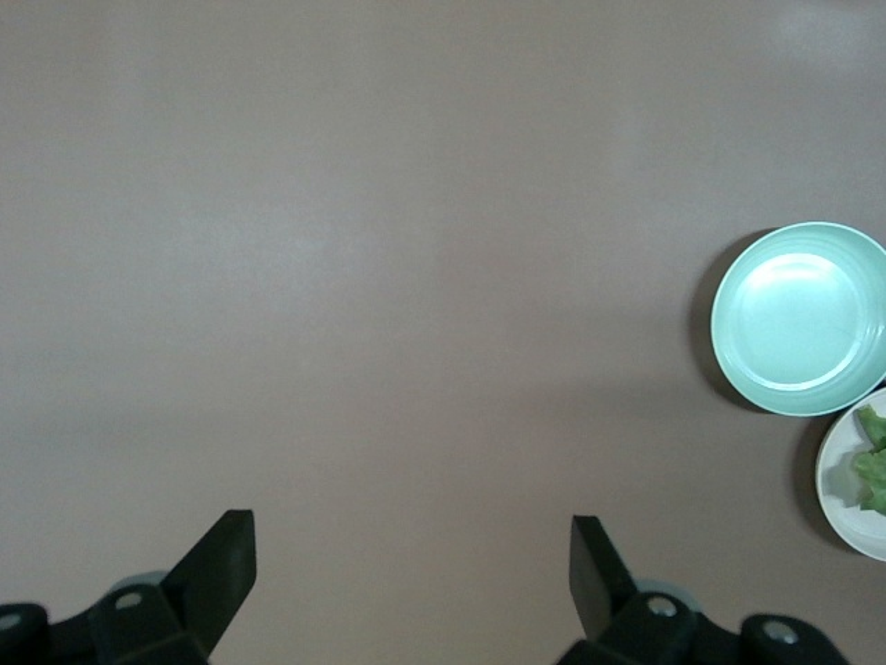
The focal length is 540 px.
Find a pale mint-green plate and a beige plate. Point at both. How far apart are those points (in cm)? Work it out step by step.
Pale mint-green plate: pixel (799, 317), depth: about 56.0 cm
Beige plate: pixel (842, 514), depth: about 57.8 cm
Gap across the image: about 22.1 cm
Depth gap = 57.8 - 56.0 = 1.8 cm
Distance = sqrt(gap across the image^2 + depth gap^2) = sqrt(22.1^2 + 1.8^2) = 22.2 cm
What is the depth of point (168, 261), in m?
0.570
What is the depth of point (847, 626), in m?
0.602
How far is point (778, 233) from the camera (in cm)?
53.5
